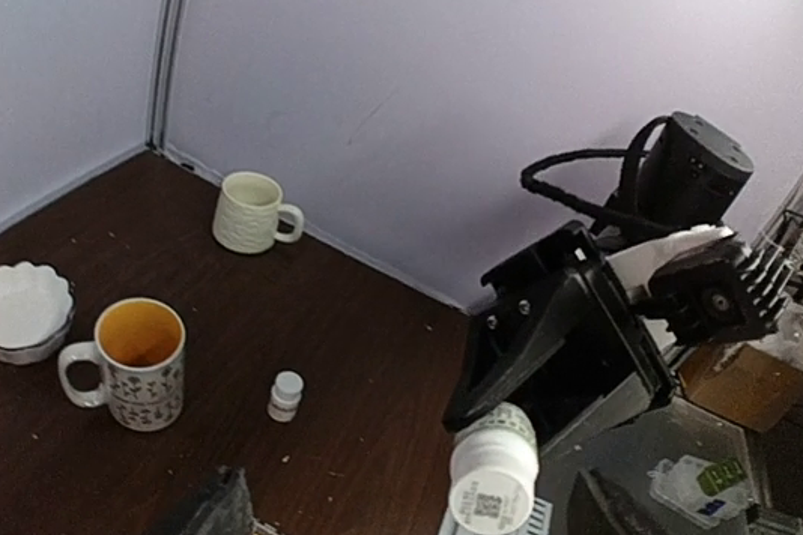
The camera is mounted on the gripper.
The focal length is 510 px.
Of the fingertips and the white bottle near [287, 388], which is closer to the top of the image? The white bottle near [287, 388] is nearer the top of the image than the fingertips.
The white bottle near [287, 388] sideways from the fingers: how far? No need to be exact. Maybe 0.13 m to the left.
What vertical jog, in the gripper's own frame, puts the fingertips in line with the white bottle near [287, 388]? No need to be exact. Move the gripper 0.27 m down.
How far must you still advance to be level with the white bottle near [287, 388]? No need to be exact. Still 0.33 m.
